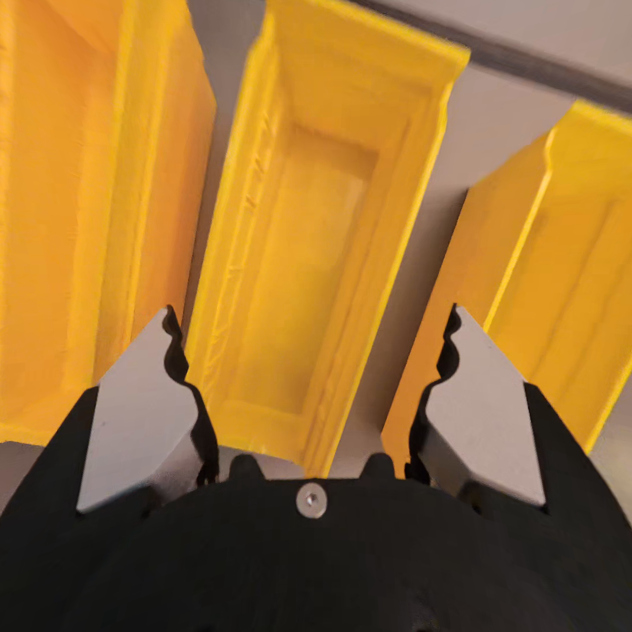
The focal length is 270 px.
What distance is the spot at pixel x=544, y=99 from the camera at?
Answer:
233 millimeters
What distance is the spot at pixel x=561, y=440 from the camera at?
Answer:
64 millimeters
When you look at this picture and think about how far things are from the camera, which would you say is nearer, the spot at pixel x=159, y=380 or the spot at pixel x=109, y=135?
Answer:
the spot at pixel x=159, y=380
